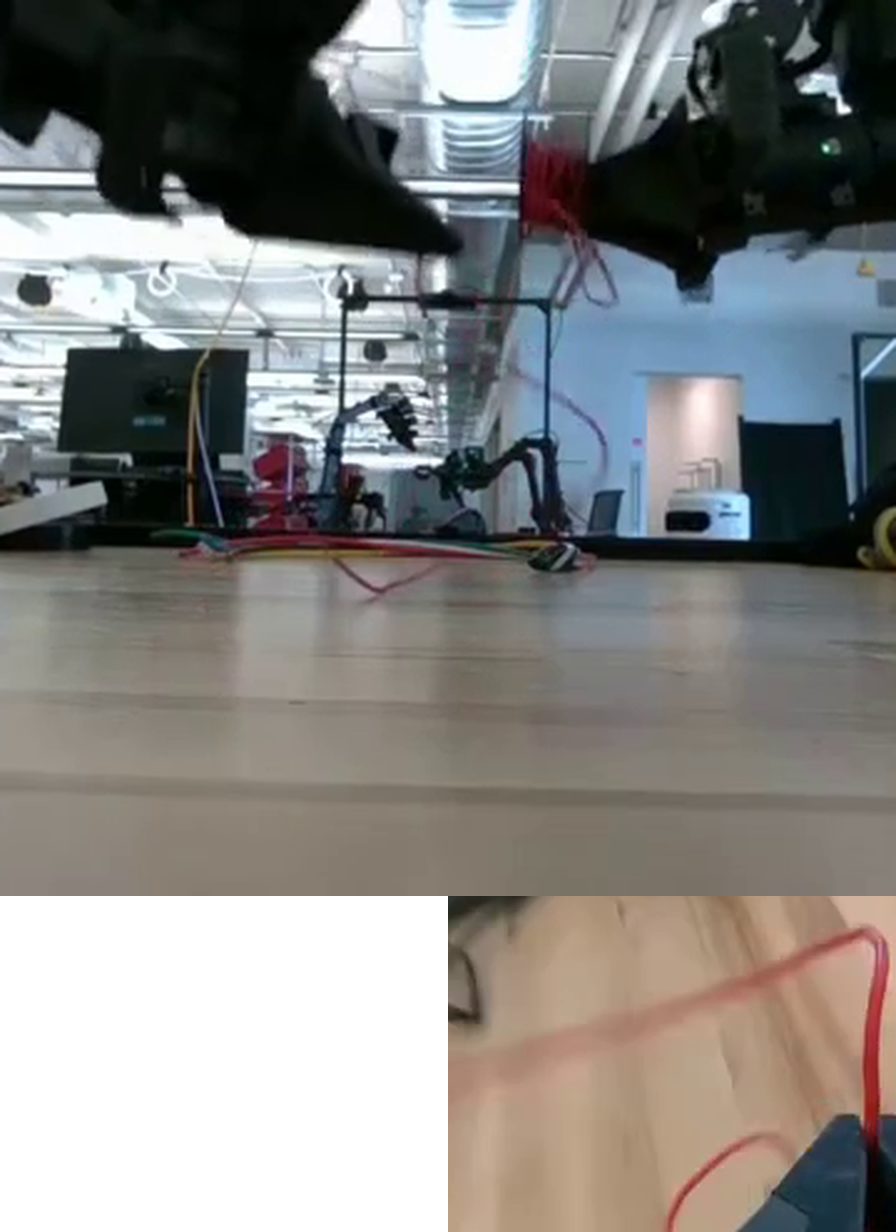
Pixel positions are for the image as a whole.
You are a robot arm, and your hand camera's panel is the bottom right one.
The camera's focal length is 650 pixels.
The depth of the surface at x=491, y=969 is 50 cm.
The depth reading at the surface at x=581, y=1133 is 35 cm.
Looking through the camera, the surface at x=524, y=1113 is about 38 cm away.
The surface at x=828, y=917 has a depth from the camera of 36 cm.
